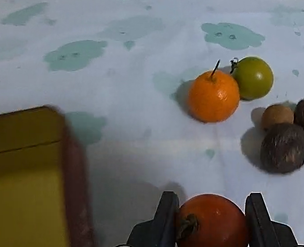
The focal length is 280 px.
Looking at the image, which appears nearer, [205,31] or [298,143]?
[298,143]

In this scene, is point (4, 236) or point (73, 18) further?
point (73, 18)

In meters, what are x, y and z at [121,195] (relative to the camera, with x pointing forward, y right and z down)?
(0.191, -0.023, 0.050)

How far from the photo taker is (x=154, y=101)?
232 mm

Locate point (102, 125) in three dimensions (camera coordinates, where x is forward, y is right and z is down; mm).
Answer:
(224, -40, 2)

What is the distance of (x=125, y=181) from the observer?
197 mm

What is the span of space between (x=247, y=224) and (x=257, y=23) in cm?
25.4

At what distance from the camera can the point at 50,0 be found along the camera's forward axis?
34.0 centimetres

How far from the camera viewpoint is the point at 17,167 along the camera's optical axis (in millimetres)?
206

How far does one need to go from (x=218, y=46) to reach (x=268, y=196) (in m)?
0.15

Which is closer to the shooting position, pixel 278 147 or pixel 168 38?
pixel 278 147

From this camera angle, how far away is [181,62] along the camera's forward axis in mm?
256

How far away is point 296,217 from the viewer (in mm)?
169

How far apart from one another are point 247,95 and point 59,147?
0.486 ft

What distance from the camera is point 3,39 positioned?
0.30 metres

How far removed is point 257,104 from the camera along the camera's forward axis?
224mm

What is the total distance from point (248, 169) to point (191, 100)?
0.219 ft
